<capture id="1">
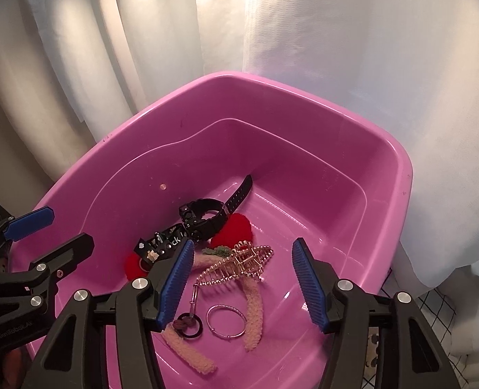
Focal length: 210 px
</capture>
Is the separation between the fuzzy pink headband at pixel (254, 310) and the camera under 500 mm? yes
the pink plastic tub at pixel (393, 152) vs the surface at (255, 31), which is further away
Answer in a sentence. Comparing the surface at (255, 31) and the pink plastic tub at pixel (393, 152), the more distant object is the surface at (255, 31).
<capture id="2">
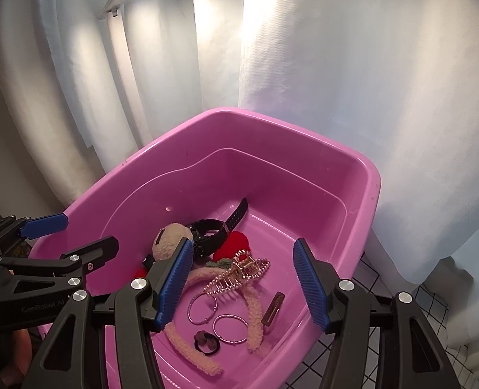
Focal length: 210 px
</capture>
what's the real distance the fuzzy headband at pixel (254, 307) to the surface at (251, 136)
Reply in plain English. Straight-line distance, the fuzzy headband at pixel (254, 307) to the surface at (251, 136): 240 mm.
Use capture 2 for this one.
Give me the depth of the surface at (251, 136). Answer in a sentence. The picture puts the surface at (251, 136) at a depth of 293 mm.
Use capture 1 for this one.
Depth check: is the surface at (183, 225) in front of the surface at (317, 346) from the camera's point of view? no
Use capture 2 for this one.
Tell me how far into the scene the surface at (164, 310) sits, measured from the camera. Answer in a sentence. The distance between the lens and the surface at (164, 310) is 70 mm.
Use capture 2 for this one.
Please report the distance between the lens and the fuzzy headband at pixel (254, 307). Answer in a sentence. The camera is separated from the fuzzy headband at pixel (254, 307) by 258 mm.
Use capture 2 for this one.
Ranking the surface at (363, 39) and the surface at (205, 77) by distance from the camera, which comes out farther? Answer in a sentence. In terms of distance to the camera, between the surface at (363, 39) and the surface at (205, 77) the larger belongs to the surface at (205, 77).
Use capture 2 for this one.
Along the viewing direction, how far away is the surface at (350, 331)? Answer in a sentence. By my estimate, the surface at (350, 331) is 52 mm from the camera.
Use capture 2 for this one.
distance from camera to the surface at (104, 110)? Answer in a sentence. The depth at the surface at (104, 110) is 322 mm.
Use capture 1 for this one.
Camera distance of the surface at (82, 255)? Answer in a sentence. The depth of the surface at (82, 255) is 112 mm.
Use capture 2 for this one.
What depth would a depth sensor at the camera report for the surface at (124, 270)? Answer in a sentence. The depth of the surface at (124, 270) is 269 mm.
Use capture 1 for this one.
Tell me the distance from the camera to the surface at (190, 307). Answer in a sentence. The camera's distance to the surface at (190, 307) comes out to 253 mm.
